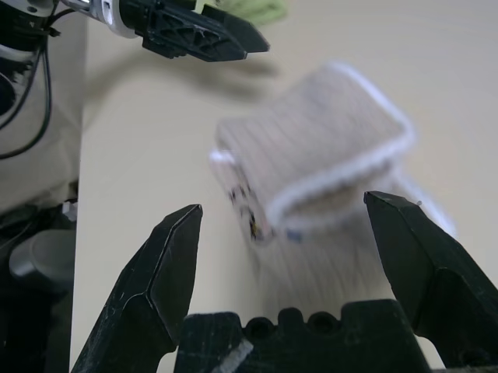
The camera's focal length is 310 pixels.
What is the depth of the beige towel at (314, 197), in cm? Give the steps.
True size: about 13.3 cm
Opposite edges: (241, 226), (398, 165)
Apparent size = sqrt((398 - 241)^2 + (226 - 165)^2) = 168 px
Depth = focal length * true size / apparent size = 310 * 13.3 / 168 = 24.5 cm
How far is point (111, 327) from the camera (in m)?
0.068
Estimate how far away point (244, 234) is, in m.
0.220
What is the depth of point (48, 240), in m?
0.437
